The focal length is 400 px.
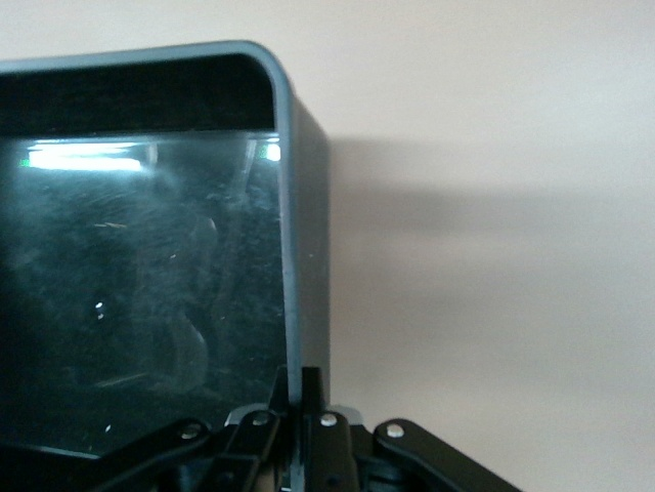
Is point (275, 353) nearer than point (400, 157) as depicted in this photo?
Yes

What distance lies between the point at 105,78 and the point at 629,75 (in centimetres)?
31.3

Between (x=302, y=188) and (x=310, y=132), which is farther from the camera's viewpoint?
(x=310, y=132)

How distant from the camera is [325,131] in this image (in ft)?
0.902

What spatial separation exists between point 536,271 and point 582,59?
0.486 feet

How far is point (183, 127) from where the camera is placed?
21.8 cm

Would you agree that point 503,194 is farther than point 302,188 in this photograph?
Yes

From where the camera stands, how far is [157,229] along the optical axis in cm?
24.1

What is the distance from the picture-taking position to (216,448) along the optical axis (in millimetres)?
110

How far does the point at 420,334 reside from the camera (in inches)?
12.31

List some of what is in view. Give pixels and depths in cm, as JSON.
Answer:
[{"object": "wall", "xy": [471, 236], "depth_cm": 29.3}]

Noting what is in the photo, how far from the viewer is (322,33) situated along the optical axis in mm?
259

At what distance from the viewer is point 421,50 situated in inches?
10.30

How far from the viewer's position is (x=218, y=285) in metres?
0.240

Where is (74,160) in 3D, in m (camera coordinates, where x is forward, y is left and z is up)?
(0.240, 0.157, 0.053)

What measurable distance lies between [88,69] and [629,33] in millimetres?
315

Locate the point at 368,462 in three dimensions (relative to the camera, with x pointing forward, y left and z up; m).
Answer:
(0.106, -0.010, -0.058)

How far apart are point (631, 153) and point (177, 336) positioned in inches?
13.15
